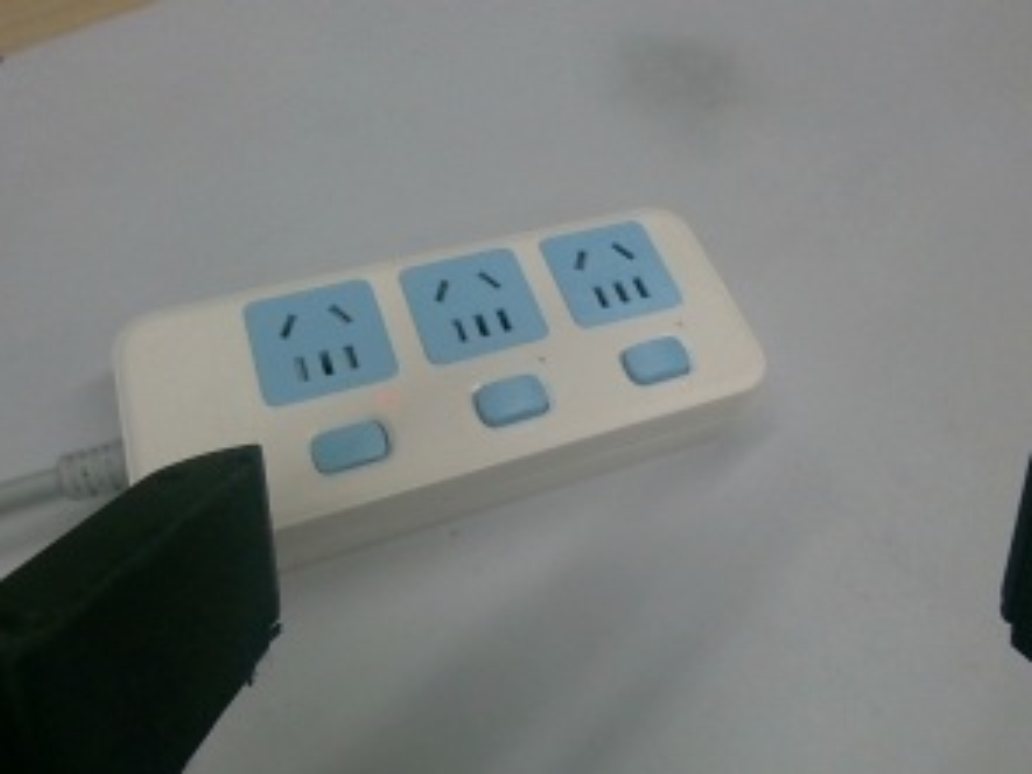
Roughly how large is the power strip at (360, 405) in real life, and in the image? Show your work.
Actual span ~ 16.3 cm
Endpoints: (131, 459), (741, 318)
Apparent span = sqrt((741 - 131)**2 + (459 - 318)**2) = 626 px
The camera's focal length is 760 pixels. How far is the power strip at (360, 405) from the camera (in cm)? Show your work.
Depth = focal length * actual span / apparent span = 760 * 16.3 / 626 = 19.8 cm
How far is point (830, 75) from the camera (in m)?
0.331
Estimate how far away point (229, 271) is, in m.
0.243
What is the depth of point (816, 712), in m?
0.201
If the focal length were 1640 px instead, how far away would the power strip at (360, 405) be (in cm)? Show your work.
Depth = focal length * actual span / apparent span = 1640 * 16.3 / 626 = 42.7 cm
